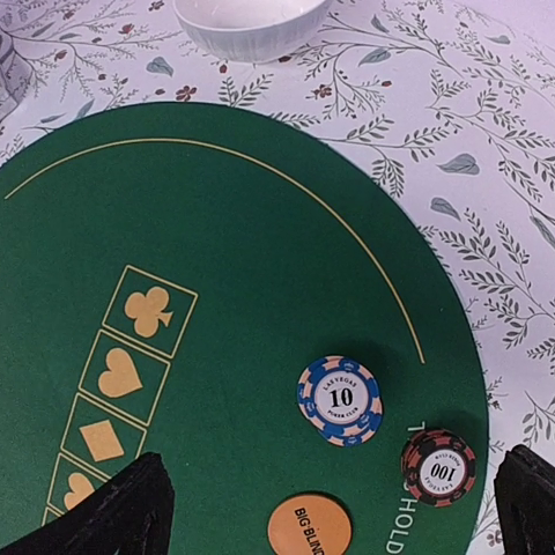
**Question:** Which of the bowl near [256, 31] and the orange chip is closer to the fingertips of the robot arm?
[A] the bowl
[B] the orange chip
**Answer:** B

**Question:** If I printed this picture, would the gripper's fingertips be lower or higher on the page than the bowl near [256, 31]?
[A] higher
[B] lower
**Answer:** B

